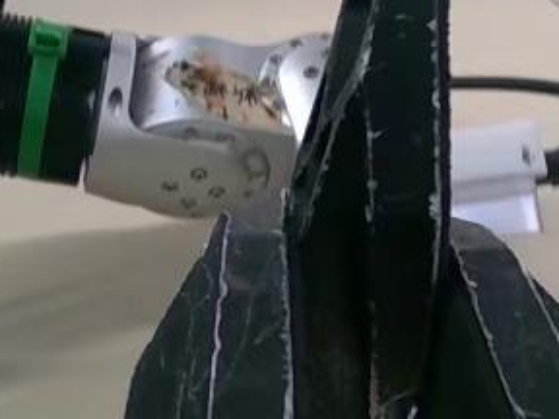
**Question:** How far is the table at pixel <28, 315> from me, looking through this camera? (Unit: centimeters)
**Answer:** 30.1

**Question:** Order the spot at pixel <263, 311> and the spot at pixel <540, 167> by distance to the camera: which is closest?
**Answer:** spot at pixel <263, 311>

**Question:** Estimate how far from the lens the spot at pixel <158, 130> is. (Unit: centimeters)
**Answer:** 24.3

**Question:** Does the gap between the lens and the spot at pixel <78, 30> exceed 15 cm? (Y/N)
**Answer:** Y

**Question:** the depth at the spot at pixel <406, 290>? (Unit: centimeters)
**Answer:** 7.3

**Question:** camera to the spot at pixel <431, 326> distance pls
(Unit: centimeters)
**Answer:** 7.5

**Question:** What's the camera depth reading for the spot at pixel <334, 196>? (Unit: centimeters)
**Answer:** 7.4

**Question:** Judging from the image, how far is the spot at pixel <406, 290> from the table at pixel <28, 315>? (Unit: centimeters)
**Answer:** 25.4

